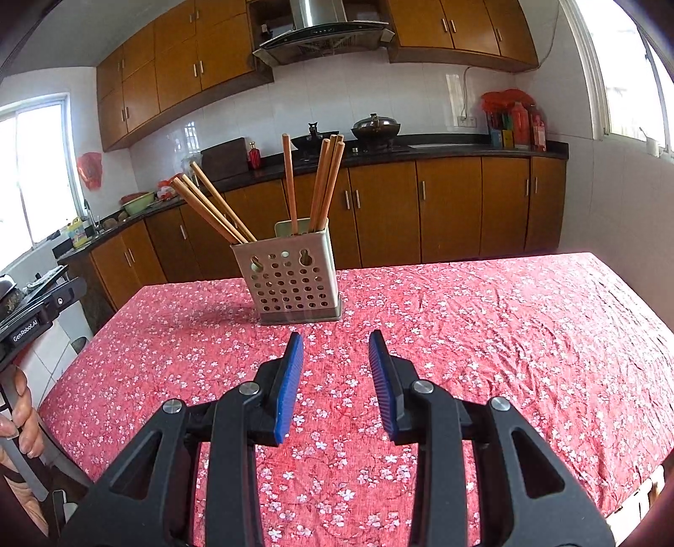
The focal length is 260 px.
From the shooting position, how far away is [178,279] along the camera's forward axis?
5.843 ft

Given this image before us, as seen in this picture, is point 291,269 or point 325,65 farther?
point 325,65

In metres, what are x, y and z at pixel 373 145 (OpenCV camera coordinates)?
(0.232, -0.809, 1.500)

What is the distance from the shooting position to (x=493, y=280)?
408 millimetres

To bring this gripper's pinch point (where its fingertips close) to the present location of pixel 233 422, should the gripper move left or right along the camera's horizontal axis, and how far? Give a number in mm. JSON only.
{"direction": "left", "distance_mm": 30}

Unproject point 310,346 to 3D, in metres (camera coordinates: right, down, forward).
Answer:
(-0.036, 0.101, 0.345)

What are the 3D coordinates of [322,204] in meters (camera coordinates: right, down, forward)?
(-0.016, -0.079, 0.291)

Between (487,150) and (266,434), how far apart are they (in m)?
1.72

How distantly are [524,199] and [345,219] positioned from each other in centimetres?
118.7

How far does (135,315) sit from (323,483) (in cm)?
56.8

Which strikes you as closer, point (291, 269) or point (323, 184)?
point (323, 184)

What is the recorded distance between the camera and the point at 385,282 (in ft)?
1.51

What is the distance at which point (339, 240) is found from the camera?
5.130 ft

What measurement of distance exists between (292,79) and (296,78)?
0.03 m

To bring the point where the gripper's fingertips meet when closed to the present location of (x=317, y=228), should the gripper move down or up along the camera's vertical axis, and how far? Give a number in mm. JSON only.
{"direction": "up", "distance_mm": 92}

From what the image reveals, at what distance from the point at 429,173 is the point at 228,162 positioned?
4.898 feet

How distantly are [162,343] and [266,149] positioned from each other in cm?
182.1

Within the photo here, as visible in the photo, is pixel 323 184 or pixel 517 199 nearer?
pixel 323 184

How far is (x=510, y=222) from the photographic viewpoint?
140.3 centimetres

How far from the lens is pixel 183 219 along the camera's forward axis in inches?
60.12

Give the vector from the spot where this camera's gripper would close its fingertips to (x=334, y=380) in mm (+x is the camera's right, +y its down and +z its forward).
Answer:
(-3, 90, 159)

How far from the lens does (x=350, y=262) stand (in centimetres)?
164.1

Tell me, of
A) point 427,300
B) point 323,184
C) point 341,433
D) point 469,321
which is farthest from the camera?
point 427,300

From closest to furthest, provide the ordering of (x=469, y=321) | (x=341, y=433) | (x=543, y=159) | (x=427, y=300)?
1. (x=341, y=433)
2. (x=469, y=321)
3. (x=427, y=300)
4. (x=543, y=159)

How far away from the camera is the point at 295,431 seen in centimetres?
23.2

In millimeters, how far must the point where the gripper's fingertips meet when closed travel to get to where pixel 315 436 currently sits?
161

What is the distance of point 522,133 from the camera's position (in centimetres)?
126.2
